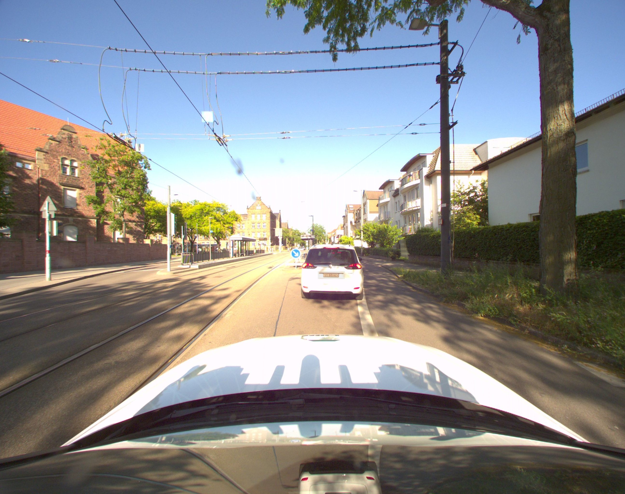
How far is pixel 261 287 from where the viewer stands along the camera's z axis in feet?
29.5

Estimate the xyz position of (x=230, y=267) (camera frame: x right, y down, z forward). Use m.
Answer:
(-6.95, 1.74, 18.86)

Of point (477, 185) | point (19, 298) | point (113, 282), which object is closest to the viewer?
point (19, 298)

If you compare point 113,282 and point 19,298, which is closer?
point 19,298

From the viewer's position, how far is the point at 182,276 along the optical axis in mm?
13545

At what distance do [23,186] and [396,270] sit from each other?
139ft

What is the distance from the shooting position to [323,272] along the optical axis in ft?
21.0

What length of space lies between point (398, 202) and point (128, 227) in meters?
38.2

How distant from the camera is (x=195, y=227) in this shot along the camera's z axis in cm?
5212

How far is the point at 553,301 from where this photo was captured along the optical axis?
432 cm

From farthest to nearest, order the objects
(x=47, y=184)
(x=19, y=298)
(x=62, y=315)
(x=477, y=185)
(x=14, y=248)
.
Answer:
(x=47, y=184) > (x=477, y=185) > (x=14, y=248) > (x=19, y=298) > (x=62, y=315)

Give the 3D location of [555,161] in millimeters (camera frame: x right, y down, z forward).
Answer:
(4617, -1598, 4529)

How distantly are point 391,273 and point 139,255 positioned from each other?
28.8m

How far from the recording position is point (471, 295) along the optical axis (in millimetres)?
5658

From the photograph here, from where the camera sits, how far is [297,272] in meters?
14.8

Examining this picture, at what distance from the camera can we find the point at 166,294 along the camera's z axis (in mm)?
8161

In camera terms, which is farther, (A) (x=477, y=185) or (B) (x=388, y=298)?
(A) (x=477, y=185)

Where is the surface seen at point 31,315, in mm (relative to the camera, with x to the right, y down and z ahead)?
(-7066, 1710, 5796)

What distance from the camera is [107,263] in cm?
2242

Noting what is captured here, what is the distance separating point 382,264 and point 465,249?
22.8 feet

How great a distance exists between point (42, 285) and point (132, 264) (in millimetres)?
14563

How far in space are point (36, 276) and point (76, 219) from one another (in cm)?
2479
